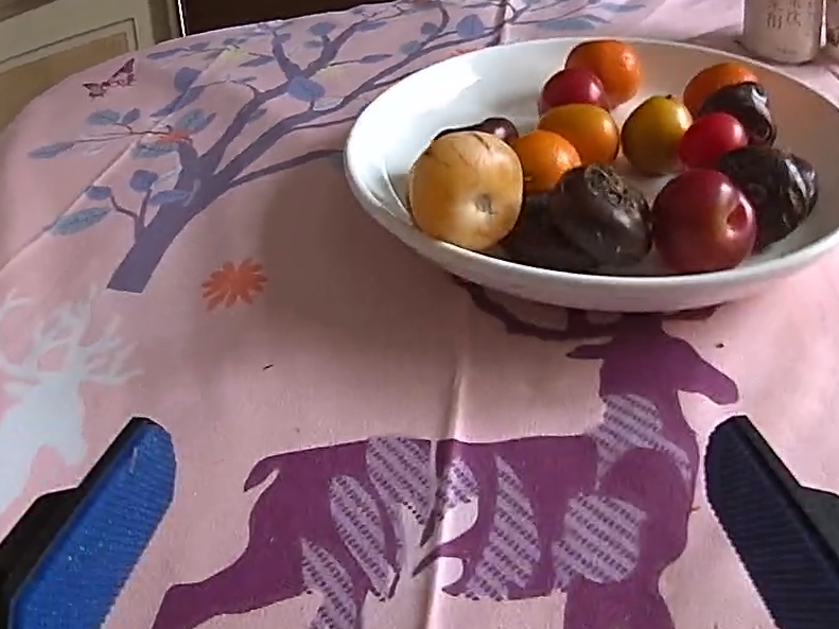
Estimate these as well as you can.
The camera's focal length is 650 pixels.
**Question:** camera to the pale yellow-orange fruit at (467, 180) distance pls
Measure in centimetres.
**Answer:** roughly 22.6 centimeters

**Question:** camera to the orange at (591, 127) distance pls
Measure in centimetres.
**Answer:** roughly 29.2 centimeters

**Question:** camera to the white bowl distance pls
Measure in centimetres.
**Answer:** roughly 39.2 centimeters

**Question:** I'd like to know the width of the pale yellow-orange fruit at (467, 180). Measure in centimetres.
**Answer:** roughly 4.1 centimeters

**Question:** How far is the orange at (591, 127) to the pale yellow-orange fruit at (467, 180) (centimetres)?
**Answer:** roughly 9.5 centimeters

